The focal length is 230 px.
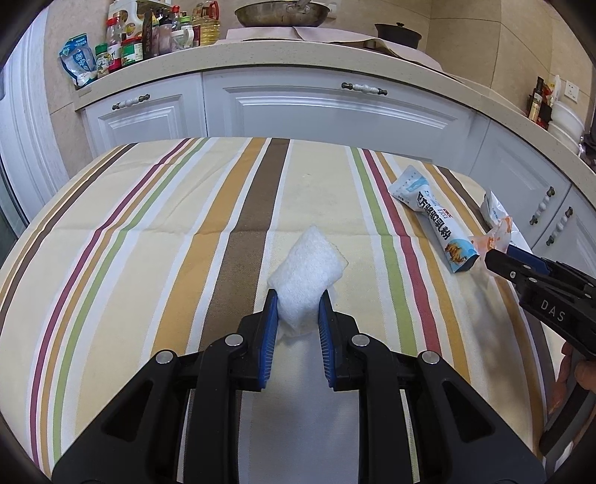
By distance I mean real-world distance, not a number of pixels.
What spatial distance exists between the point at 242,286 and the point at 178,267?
0.180 ft

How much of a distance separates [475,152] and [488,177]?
100 millimetres

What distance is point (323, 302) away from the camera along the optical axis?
106 millimetres

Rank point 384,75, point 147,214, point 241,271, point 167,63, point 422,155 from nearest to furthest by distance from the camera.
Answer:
point 241,271
point 147,214
point 167,63
point 384,75
point 422,155

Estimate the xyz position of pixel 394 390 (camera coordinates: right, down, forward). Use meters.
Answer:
(0.027, 0.043, 0.051)

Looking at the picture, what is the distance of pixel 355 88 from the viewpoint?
1.443 ft

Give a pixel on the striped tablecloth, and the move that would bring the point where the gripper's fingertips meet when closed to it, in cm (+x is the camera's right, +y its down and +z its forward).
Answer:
(148, 223), offset (-14.6, -5.2, 5.9)

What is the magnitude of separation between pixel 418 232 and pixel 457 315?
92 millimetres

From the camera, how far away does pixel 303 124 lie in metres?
0.519

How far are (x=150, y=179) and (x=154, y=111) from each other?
345 millimetres

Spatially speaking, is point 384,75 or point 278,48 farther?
point 384,75

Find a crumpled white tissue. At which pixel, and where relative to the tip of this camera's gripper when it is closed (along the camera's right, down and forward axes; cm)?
(306, 268), offset (0.4, -2.1, -1.4)

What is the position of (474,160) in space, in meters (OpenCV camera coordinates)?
(0.564, -0.259, 0.550)

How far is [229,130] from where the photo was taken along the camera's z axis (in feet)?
1.690

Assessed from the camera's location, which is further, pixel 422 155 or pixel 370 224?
pixel 422 155

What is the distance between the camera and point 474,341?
0.402 feet

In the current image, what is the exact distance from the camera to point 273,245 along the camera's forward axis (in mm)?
178

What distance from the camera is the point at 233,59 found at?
37.1 cm

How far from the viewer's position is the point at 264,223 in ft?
0.649
